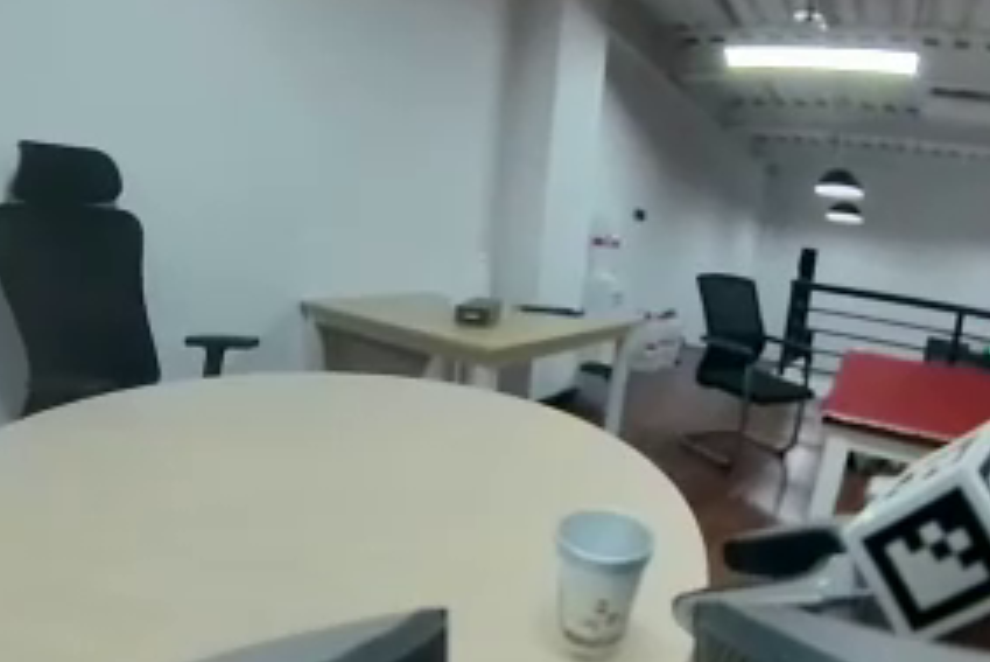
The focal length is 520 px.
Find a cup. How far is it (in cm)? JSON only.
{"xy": [606, 579], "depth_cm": 34.6}
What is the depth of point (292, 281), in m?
1.749
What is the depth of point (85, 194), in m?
1.087
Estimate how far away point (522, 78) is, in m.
2.487
